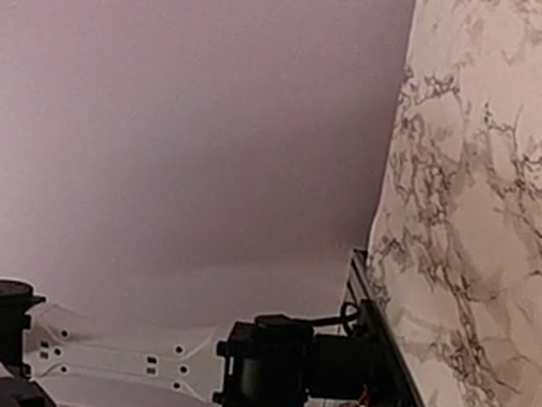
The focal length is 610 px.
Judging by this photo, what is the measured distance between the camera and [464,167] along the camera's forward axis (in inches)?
16.88

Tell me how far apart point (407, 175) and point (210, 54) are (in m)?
0.269

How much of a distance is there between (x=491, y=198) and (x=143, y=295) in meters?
0.512

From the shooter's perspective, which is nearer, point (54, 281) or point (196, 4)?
point (196, 4)

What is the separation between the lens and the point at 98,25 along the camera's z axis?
67.5 cm

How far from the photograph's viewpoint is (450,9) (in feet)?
1.631

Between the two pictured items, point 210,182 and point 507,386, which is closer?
point 507,386

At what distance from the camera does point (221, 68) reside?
0.691m

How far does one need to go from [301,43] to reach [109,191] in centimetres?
28.6

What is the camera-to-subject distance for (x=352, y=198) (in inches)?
28.80

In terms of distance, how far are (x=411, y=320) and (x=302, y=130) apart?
0.946ft

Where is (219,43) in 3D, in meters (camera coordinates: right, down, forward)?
(-0.059, -0.182, 0.683)

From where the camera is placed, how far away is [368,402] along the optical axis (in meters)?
0.524

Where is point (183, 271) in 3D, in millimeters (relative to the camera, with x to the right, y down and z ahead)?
(-109, 83, 759)

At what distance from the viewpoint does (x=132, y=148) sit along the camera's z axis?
715mm

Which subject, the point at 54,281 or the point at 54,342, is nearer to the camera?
the point at 54,342

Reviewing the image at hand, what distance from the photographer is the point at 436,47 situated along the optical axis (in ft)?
1.726

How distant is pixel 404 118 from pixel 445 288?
0.235 m

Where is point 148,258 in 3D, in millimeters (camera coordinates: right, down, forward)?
(-153, 67, 754)

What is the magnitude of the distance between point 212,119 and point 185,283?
0.209 m

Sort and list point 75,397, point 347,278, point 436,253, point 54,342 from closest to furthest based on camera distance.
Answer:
point 436,253 < point 54,342 < point 347,278 < point 75,397

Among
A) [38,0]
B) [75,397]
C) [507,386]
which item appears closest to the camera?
[507,386]

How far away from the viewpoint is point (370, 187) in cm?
72.8
